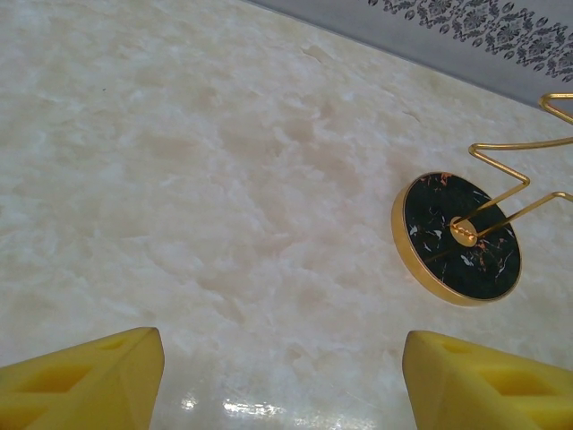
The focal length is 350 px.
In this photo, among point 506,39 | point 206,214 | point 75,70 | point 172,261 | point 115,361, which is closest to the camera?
point 115,361

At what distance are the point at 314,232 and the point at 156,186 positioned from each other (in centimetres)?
15.7

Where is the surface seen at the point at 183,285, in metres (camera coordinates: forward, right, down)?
(0.293, -0.081, 0.056)

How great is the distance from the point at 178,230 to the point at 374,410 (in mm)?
227

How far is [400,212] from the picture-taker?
1.222 ft

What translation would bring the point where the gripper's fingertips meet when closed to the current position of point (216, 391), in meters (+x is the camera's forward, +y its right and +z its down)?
(0.172, -0.050, 0.097)

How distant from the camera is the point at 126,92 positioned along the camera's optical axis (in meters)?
0.360

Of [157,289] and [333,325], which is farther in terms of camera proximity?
[333,325]

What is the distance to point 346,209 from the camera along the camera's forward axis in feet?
1.234

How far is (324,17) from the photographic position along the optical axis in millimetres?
526

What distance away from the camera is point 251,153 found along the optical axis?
14.64 inches

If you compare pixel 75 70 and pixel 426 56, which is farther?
pixel 426 56

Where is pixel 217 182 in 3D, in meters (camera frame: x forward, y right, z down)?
(0.345, -0.062, -0.035)

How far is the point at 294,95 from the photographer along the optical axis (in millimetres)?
429

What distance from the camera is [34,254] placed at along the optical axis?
27.0 cm

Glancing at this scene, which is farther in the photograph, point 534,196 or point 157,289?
point 534,196

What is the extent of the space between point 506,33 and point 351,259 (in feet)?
1.472

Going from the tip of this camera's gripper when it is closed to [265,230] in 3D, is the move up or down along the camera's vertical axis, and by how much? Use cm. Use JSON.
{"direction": "up", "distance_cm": 2.2}

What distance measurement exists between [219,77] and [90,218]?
0.711 feet

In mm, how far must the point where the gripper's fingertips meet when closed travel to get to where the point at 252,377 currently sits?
206

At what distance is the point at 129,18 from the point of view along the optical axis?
0.407 meters

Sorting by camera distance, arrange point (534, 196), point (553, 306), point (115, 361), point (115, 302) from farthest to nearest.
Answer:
point (534, 196) → point (553, 306) → point (115, 302) → point (115, 361)

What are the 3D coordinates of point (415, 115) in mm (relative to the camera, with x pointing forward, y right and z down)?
(480, 185, -141)

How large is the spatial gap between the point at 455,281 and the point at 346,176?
0.514 ft

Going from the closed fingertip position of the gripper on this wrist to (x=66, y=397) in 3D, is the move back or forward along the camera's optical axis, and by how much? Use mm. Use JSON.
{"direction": "back", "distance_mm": 35}

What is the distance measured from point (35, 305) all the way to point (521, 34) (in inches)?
27.17

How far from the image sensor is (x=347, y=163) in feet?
1.329
